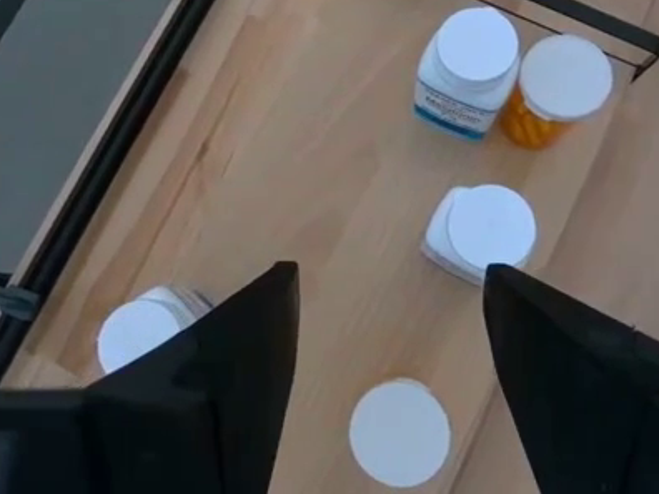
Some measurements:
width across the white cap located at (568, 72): 4.5 cm
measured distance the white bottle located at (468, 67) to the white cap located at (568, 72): 5.5 cm
